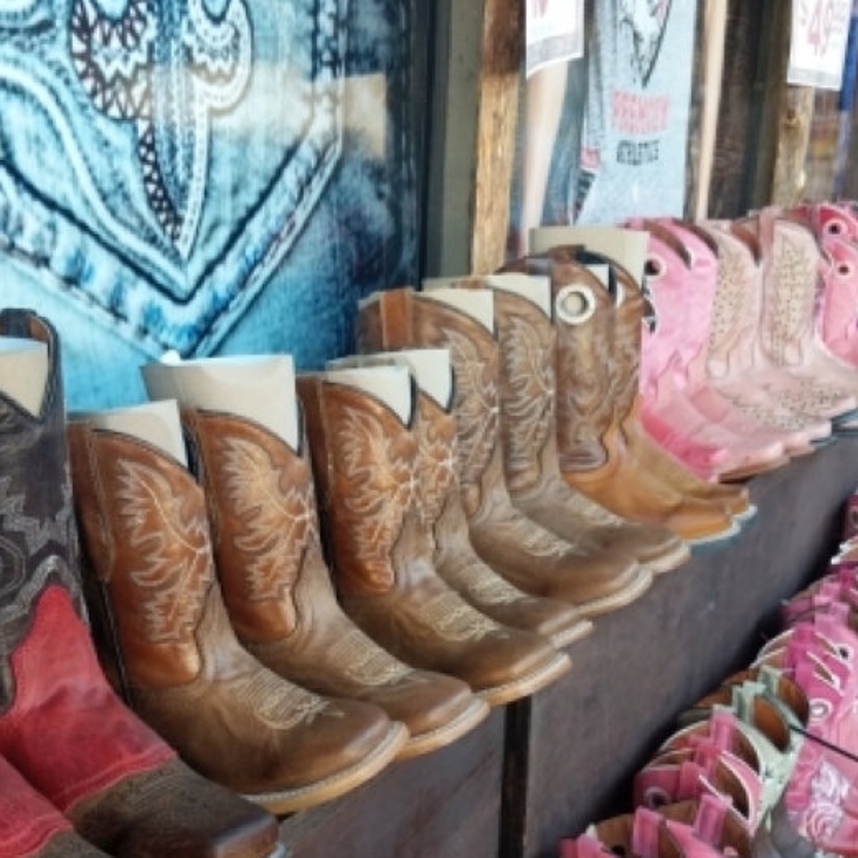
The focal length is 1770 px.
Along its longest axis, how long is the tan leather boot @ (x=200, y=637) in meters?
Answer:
0.240m
